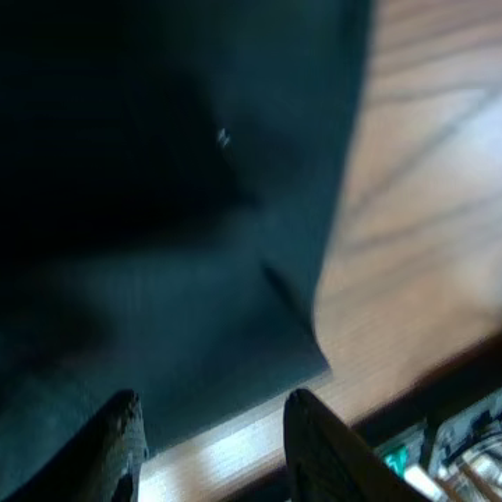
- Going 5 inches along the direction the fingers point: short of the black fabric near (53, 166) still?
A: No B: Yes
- A
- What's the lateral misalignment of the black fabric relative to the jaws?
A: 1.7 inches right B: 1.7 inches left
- B
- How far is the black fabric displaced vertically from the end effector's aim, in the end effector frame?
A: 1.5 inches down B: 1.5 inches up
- B
